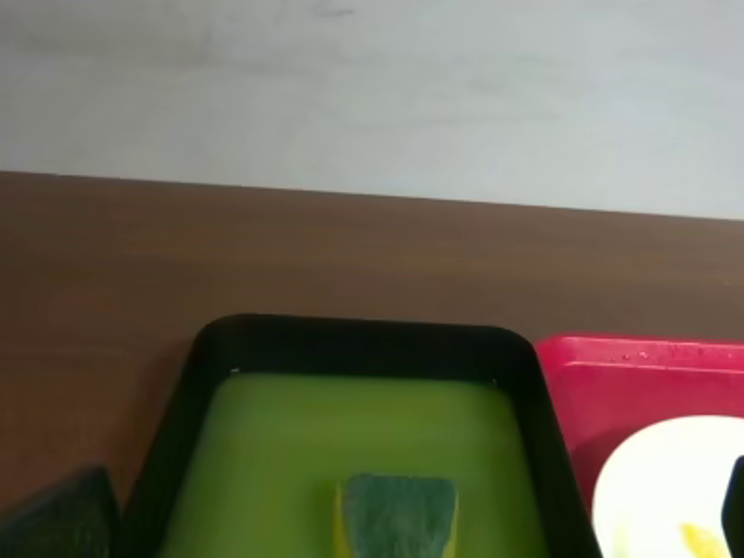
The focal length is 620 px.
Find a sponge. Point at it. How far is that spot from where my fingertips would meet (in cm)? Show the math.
Where the fingertips would meet: at (420, 494), depth ~ 9.5 cm
Sponge: at (396, 511), depth ~ 26.0 cm
Ahead = object depth - fingertip depth = 26.0 - 9.5 = 16.5 cm
Right of the fingertips ~ -1.2 cm
Down from the fingertips ~ 6.5 cm
Total distance = sqrt(ahead**2 + right**2 + down**2) = sqrt(16.5**2 + (-1.2)**2 + 6.5**2) = 17.8 cm
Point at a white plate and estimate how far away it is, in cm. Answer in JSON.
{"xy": [663, 480], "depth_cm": 31.7}
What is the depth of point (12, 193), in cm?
54.2
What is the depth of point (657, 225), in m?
0.624
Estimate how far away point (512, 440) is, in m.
0.336
